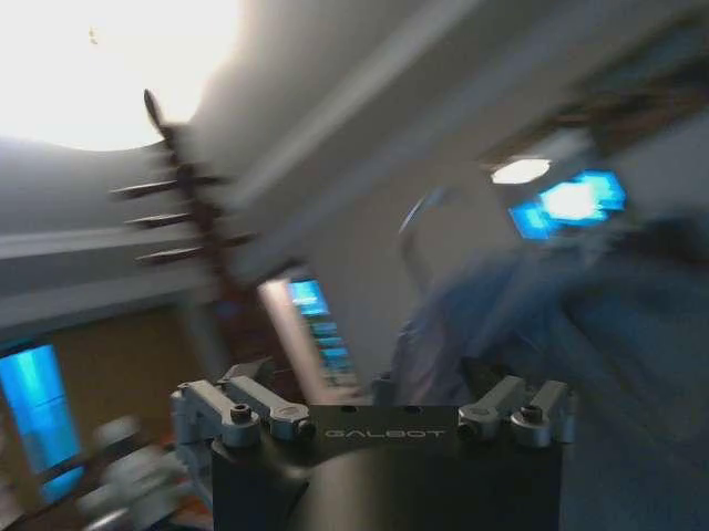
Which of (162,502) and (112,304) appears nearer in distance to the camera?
(162,502)

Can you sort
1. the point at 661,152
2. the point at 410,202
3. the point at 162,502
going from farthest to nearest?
the point at 410,202 → the point at 661,152 → the point at 162,502

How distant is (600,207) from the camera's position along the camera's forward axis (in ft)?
10.264

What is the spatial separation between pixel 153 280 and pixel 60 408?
1.528 m

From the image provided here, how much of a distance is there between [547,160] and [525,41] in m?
0.907

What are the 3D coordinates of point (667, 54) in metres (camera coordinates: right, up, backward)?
(2.077, 1.401, -2.797)

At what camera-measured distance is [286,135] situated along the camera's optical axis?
329.6cm

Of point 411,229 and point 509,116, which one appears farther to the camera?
point 411,229

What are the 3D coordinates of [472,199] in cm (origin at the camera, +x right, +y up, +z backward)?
(106.7, 60.0, -374.2)

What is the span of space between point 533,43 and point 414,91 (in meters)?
0.990

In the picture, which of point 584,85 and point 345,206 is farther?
point 345,206

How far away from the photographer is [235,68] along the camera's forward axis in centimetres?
237.0

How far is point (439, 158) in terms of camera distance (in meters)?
3.873

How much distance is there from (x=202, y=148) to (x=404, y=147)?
1912 mm

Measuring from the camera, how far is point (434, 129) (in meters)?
3.855

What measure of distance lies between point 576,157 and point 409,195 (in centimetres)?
145.7

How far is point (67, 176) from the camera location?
261.6cm

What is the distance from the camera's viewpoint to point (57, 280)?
3690 millimetres

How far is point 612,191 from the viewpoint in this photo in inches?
121.38

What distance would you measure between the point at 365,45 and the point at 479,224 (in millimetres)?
1783

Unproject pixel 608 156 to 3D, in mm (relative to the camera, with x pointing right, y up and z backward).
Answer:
(1859, 807, -3072)

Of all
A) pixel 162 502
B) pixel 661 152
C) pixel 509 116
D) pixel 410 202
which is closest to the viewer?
pixel 162 502

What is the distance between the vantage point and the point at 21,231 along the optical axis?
2.961 metres
